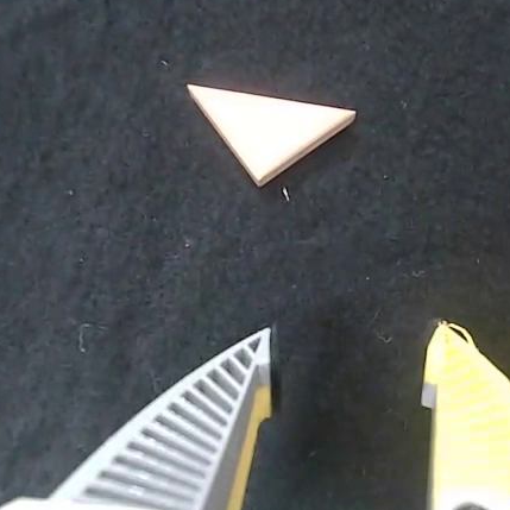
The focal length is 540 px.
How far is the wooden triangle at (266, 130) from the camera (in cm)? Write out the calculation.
Actual span ~ 2.7 cm
Endpoints: (258, 185), (272, 97)
Apparent span = sqrt((272 - 258)**2 + (185 - 97)**2) = 89 px
Distance from the camera = focal length * actual span / apparent span = 540 * 2.7 / 89 = 16.4 cm
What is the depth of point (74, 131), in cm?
16.3
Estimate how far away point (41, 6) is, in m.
0.170
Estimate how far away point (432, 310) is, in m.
0.157
